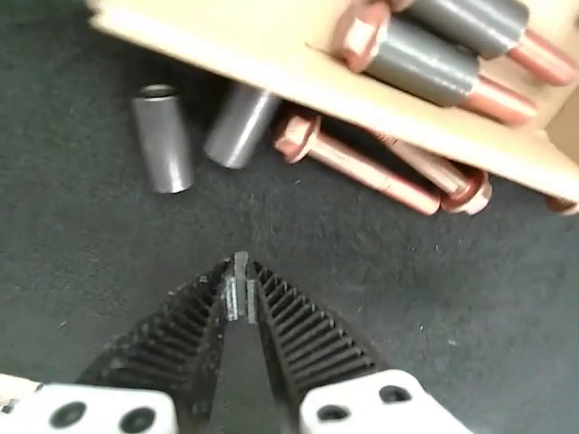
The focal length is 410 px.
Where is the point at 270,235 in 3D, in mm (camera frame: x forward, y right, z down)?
(164, -4, 10)

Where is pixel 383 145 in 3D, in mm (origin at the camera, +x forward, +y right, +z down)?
(146, 36, -23)

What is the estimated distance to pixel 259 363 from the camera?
0.202 meters

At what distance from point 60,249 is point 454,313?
0.170m

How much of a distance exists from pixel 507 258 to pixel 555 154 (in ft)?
0.151

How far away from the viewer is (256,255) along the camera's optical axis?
0.556 feet

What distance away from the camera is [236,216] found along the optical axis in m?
0.160

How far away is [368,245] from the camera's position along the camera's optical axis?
0.542ft

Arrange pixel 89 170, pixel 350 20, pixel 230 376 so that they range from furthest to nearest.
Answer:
pixel 230 376 > pixel 89 170 > pixel 350 20

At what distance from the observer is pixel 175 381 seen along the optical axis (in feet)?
0.266

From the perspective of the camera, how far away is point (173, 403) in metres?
0.075

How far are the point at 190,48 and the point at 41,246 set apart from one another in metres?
0.125

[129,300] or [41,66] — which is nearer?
[41,66]

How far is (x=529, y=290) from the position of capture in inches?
6.64

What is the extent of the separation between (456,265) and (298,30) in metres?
0.108

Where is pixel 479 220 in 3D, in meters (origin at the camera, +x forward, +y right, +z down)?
(0.156, 0.075, 0.003)

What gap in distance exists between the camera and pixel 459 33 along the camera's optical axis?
12.0 cm

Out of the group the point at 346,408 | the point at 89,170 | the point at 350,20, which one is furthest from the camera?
the point at 89,170

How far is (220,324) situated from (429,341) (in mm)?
118

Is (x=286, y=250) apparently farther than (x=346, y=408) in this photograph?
Yes

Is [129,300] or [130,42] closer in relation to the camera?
[130,42]

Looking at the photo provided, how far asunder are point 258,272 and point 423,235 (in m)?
0.073

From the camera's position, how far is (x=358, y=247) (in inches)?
6.52
